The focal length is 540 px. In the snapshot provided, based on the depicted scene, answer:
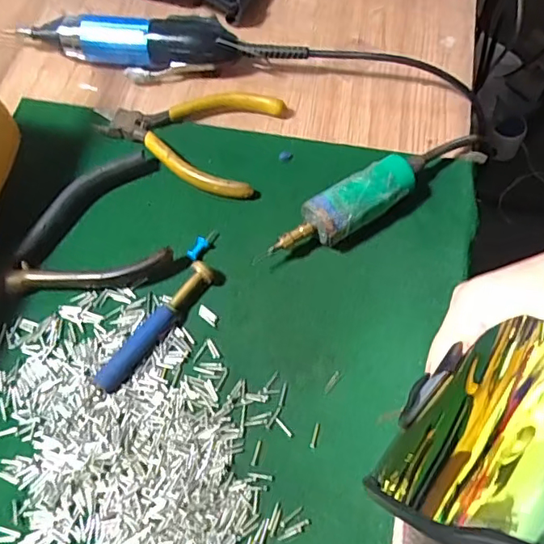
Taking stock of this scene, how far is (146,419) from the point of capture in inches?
10.81

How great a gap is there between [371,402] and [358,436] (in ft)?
0.06

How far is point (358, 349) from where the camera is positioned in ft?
0.96

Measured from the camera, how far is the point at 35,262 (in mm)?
316

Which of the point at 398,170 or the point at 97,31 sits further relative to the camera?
the point at 97,31

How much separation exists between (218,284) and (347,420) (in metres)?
0.10

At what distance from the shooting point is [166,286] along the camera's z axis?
0.31 metres

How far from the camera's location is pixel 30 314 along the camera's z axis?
303 millimetres

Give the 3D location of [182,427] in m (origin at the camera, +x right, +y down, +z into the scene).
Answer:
(-0.045, 0.079, 0.273)

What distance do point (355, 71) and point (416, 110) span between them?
5.4 centimetres

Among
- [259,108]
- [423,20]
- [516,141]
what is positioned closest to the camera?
[259,108]

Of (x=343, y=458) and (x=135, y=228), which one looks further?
(x=135, y=228)

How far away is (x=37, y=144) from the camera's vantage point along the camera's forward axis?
1.185 ft

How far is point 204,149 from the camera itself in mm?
351

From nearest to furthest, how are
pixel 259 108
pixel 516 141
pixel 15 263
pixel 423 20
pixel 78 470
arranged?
pixel 78 470
pixel 15 263
pixel 259 108
pixel 423 20
pixel 516 141

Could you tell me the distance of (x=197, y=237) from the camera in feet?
1.05

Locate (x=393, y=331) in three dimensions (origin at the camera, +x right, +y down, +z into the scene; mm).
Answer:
(66, 32, 296)

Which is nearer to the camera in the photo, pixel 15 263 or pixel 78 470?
pixel 78 470

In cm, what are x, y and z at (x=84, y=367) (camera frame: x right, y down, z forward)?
(-10.1, 5.1, 28.8)

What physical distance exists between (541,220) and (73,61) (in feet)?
3.68

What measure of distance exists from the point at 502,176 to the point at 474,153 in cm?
102.3

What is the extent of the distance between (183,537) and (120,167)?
21.4 cm

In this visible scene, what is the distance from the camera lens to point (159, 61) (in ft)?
1.23
